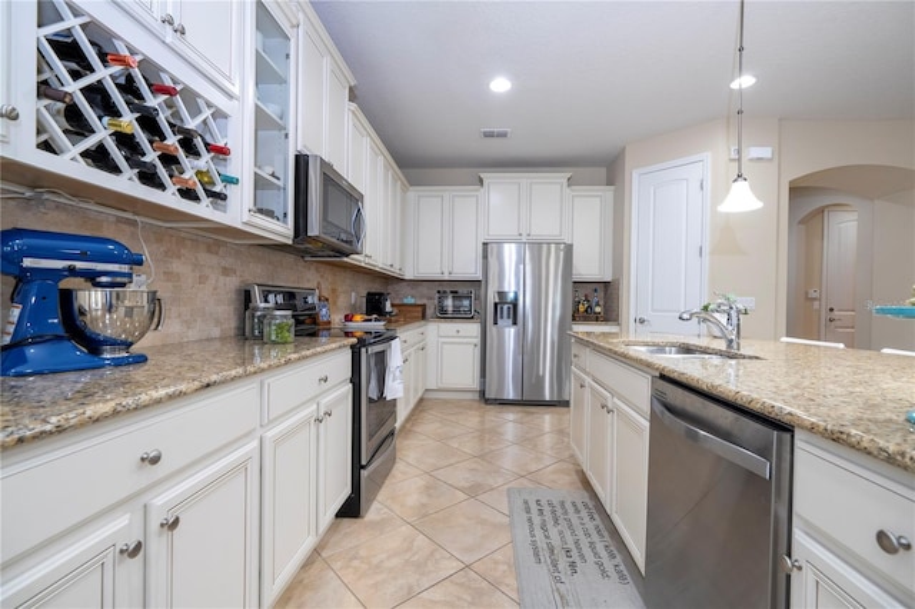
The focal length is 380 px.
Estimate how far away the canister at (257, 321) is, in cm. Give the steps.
Edge pixels: (262, 302), (249, 338)
True size ≈ 17.6 cm
Apparent size = √((262 - 249)² + (338 - 302)²) = 38 px
Depth = focal length × true size / apparent size = 380 × 17.6 / 38 = 176.0 cm
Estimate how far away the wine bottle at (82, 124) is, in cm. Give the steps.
Edge pixels: (47, 111), (133, 128)
True size ≈ 20.9 cm
Apparent size = √((133 - 47)² + (128 - 111)²) = 88 px
Depth = focal length × true size / apparent size = 380 × 20.9 / 88 = 90.2 cm
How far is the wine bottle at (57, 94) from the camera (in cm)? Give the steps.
Edge pixels: (37, 89), (73, 98)
True size ≈ 7.7 cm
Apparent size = √((73 - 37)² + (98 - 89)²) = 37 px
Depth = focal length × true size / apparent size = 380 × 7.7 / 37 = 79.1 cm
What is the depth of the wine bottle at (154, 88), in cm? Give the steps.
Edge pixels: (118, 75), (176, 95)
True size ≈ 16.9 cm
Apparent size = √((176 - 118)² + (95 - 75)²) = 61 px
Depth = focal length × true size / apparent size = 380 × 16.9 / 61 = 105.3 cm
